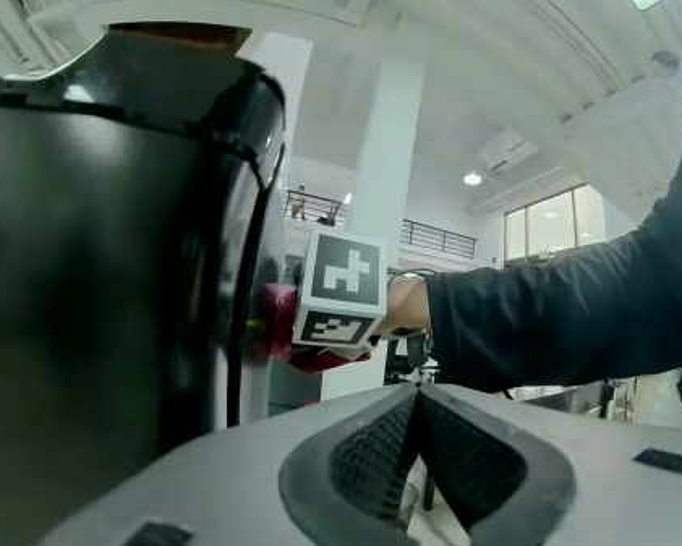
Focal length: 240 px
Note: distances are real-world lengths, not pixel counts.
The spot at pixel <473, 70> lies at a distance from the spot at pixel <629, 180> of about 236.3 centimeters.
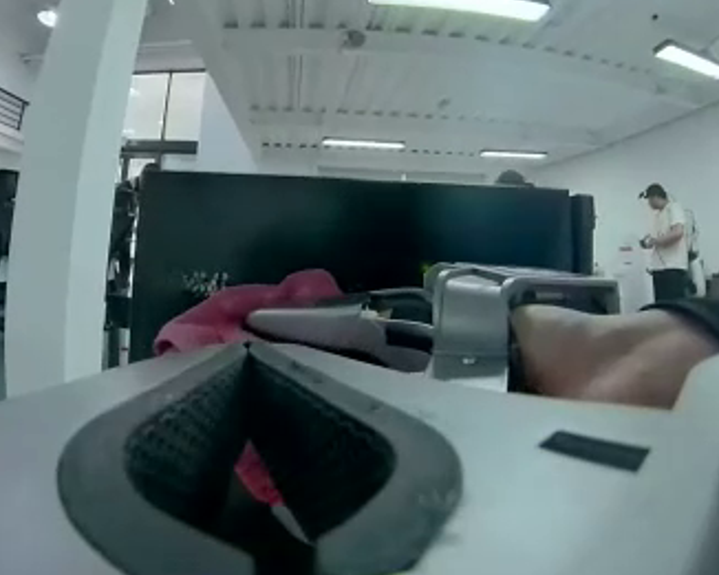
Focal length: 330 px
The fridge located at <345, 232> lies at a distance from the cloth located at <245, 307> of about 9.0 centimeters.
